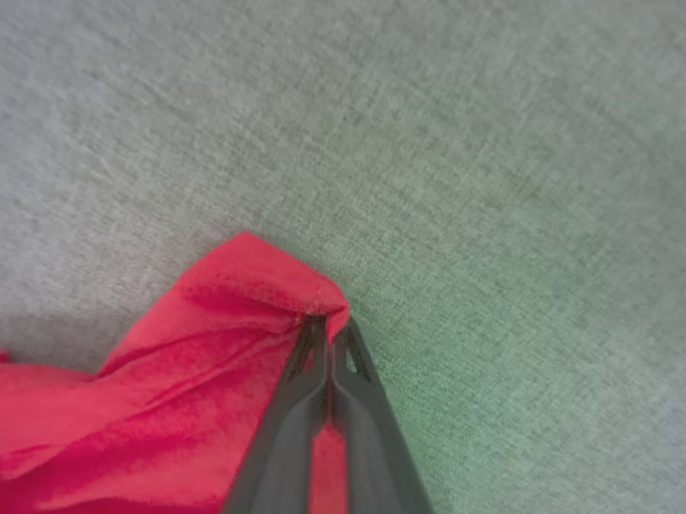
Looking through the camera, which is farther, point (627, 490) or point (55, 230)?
point (627, 490)

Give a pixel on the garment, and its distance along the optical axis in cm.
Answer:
[204,379], 9.2 cm

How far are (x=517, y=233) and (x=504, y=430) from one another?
57 mm

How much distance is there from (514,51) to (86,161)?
0.101 m

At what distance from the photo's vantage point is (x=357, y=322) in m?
0.097

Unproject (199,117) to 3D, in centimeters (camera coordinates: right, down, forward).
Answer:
(-3.2, -3.2, 8.3)

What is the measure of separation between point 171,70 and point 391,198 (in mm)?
57

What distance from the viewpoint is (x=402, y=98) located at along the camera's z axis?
86 mm

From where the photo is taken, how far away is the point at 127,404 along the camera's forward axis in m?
0.091

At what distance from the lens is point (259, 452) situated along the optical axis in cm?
5.7

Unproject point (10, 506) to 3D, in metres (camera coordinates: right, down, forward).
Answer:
(-0.092, 0.069, 0.096)

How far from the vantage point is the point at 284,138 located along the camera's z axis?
86 mm

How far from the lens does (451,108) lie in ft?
0.286

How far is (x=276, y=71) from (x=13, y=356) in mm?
101

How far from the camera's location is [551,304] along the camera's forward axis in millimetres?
100

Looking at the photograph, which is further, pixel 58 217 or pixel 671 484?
pixel 671 484

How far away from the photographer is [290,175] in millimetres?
87

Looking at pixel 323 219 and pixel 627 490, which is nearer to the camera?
pixel 323 219
